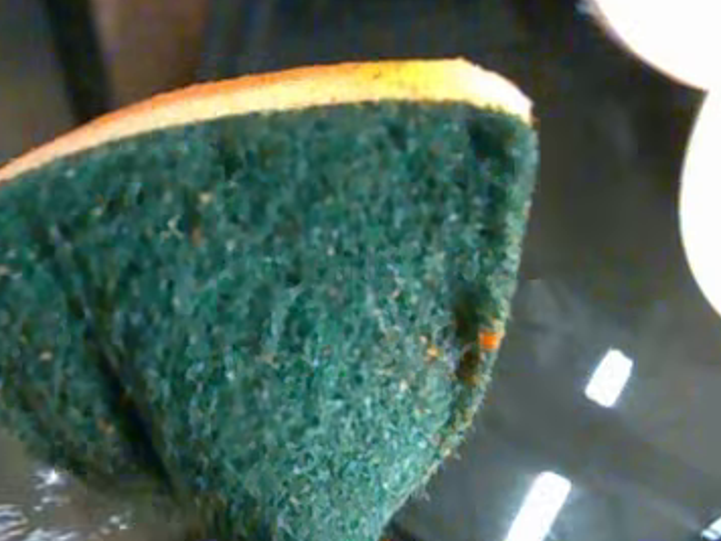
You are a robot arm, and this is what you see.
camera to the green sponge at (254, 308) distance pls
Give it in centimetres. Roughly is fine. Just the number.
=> 6
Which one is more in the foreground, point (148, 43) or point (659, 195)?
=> point (148, 43)
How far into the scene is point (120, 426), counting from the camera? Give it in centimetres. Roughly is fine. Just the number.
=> 7
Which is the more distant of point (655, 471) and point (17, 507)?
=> point (655, 471)
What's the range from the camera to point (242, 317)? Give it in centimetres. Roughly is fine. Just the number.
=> 6
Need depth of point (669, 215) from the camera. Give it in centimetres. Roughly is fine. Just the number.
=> 28
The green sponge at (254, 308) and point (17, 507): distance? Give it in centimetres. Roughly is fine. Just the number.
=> 17
